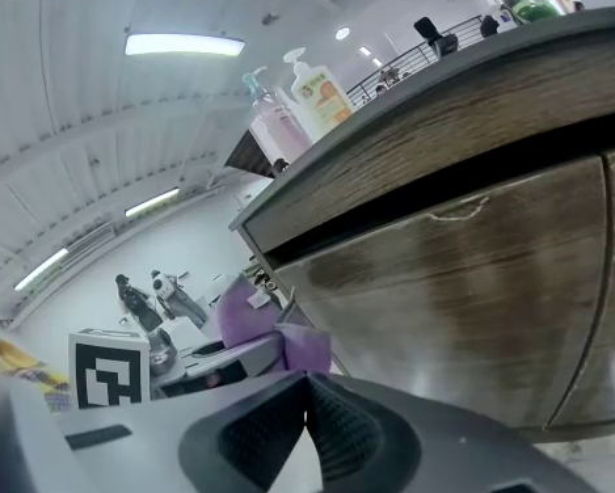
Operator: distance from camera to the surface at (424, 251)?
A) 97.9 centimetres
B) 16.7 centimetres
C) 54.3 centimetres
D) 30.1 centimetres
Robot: B)
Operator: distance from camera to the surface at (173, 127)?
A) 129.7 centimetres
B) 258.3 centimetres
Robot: B)
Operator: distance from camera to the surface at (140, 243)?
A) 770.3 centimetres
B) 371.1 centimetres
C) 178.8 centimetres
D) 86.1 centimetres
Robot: B)
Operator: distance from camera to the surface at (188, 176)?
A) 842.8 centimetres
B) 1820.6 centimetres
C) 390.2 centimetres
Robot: C)
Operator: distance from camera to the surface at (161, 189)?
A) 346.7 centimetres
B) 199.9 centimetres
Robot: A)
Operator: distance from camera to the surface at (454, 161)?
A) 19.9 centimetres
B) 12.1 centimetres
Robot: B)
